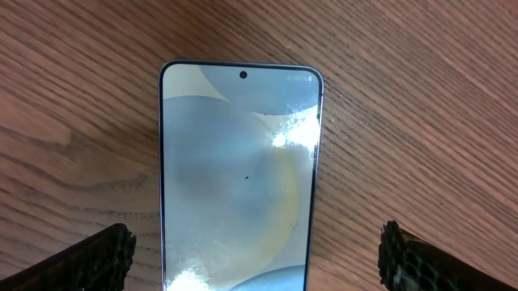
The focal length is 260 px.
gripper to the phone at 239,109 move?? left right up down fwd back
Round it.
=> Left: 1 cm, up: 3 cm, forward: 5 cm
